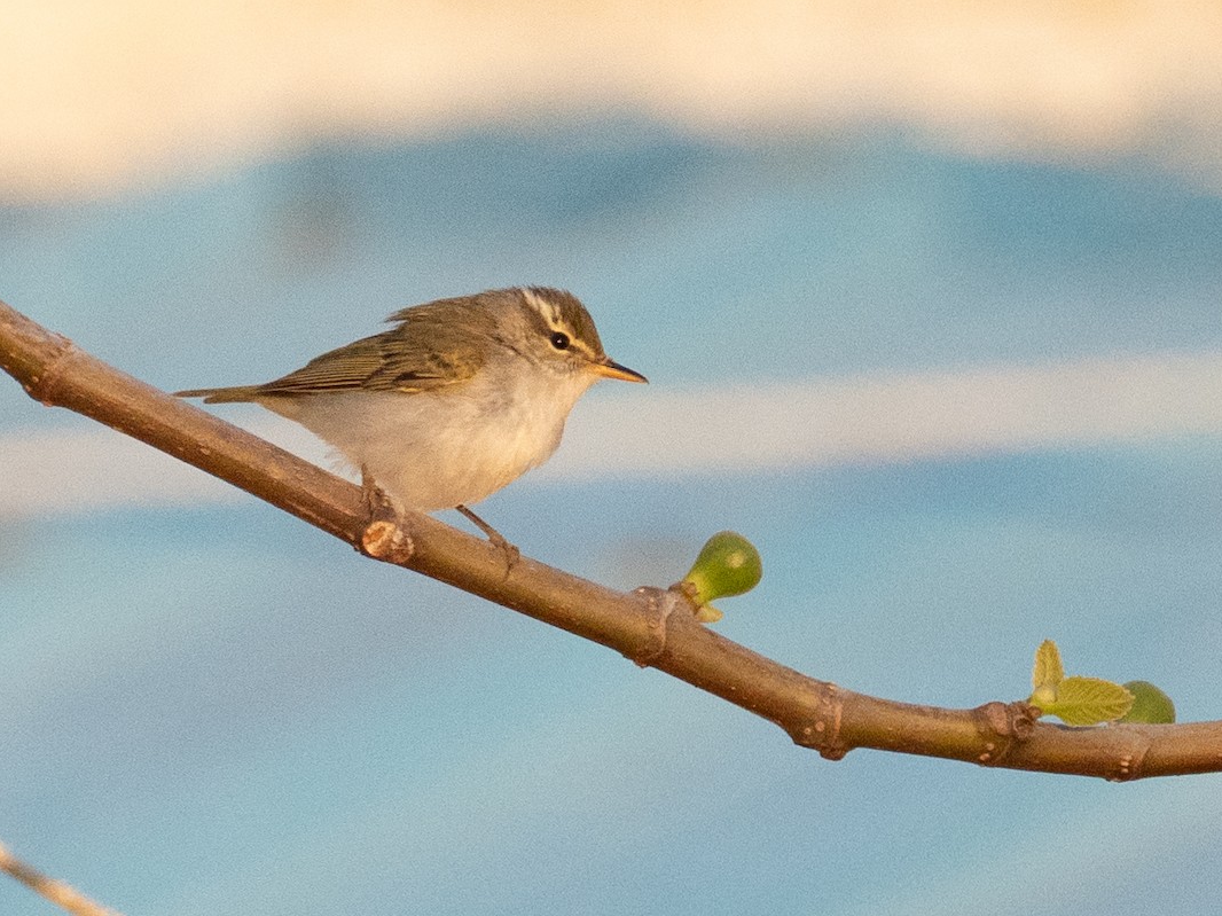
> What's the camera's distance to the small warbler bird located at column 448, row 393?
19.4 inches
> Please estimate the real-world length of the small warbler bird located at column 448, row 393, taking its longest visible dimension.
4.3 inches
